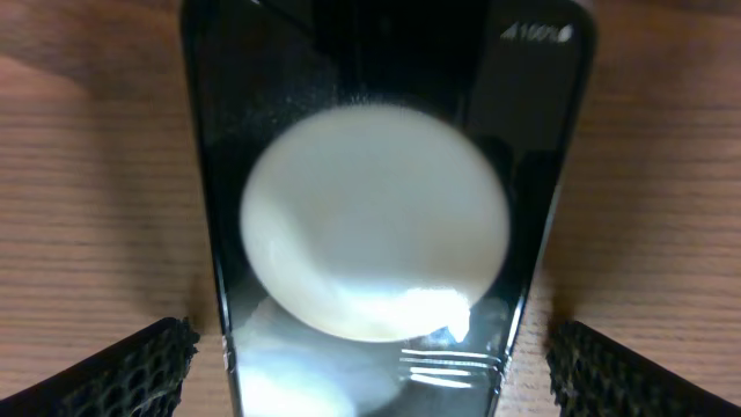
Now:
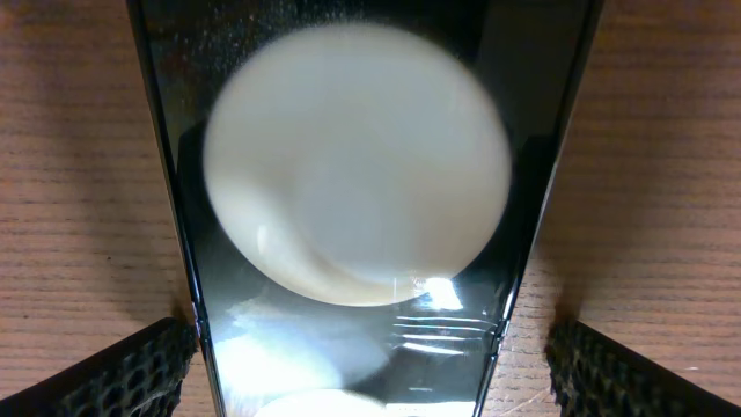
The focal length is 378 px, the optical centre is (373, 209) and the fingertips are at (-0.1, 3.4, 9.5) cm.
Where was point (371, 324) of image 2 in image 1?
[382, 358]
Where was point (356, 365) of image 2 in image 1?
[367, 396]
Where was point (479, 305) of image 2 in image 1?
[484, 341]
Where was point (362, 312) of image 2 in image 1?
[374, 346]
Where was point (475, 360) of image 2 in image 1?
[480, 394]
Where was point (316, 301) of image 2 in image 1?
[332, 336]
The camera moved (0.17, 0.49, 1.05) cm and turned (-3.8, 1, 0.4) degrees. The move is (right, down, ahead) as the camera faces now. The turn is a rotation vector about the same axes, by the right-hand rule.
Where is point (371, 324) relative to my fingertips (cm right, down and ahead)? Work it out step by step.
Same point in image 1: (382, 358)
Lens distortion: small
Without the rotation = (382, 358) rotated by (3.8, -1, -0.4) degrees = (376, 330)
Parallax in y = 330 − 324 = 6 px, too small to triangulate
Estimated depth ≈ 8.5 cm
Right of the camera = (x − centre x) × depth ÷ focal length = (371 − 373) × 8.5 ÷ 378 = 0.0 cm
Down from the camera = (y − centre y) × depth ÷ focal length = (324 − 209) × 8.5 ÷ 378 = 2.6 cm
Offset = (right, down, depth) − fingertips = (0.0, 2.6, 8.5) − (-0.1, 3.4, 9.5) = (0.1, -0.8, -1.0) cm
Between the fingers? maybe
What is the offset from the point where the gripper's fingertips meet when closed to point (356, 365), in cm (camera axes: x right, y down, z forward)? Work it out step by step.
Same point in image 1: (367, 396)
Lens distortion: small
Without the rotation = (367, 396) rotated by (3.8, -1, -0.4) degrees = (362, 366)
Parallax in x = 362 − 356 = 6 px, too small to triangulate
Estimated depth ≈ 9.1 cm
Right of the camera = (x − centre x) × depth ÷ focal length = (356 − 373) × 9.1 ÷ 378 = -0.4 cm
Down from the camera = (y − centre y) × depth ÷ focal length = (365 − 209) × 9.1 ÷ 378 = 3.8 cm
Offset = (right, down, depth) − fingertips = (-0.4, 3.8, 9.1) − (-0.1, 3.4, 9.5) = (-0.3, 0.4, -0.4) cm
Between the fingers? yes
